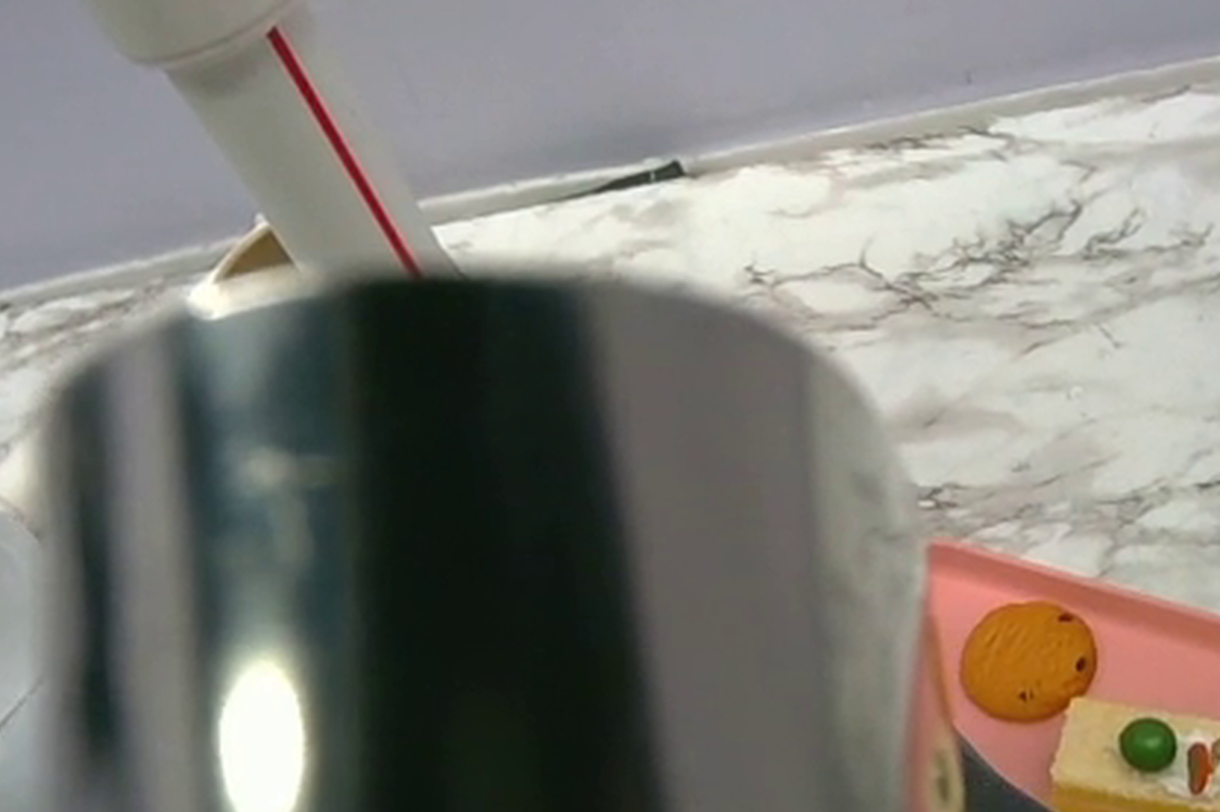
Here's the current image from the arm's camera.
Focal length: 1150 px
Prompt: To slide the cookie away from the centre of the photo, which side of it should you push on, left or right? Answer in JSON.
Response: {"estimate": "left"}

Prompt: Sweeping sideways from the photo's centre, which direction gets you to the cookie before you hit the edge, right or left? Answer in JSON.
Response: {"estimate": "right"}

